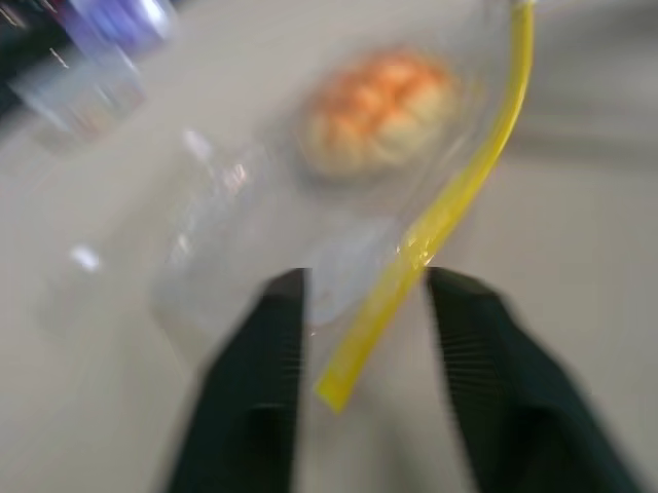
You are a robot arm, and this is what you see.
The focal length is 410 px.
How far away from the viewer does pixel [295, 277] sit?
a. 15.3 cm
b. 24.7 cm
c. 9.4 cm
c.

Let me know the depth of pixel [92, 19].
a. 8.5 cm
b. 15.7 cm
c. 53.5 cm
d. 28.9 cm
c.

Depth estimate for pixel [357, 126], please.
a. 20.7 cm
b. 30.6 cm
a.

what is distance of pixel [338, 89] to the camera
a. 10.3 cm
b. 22.1 cm
b.

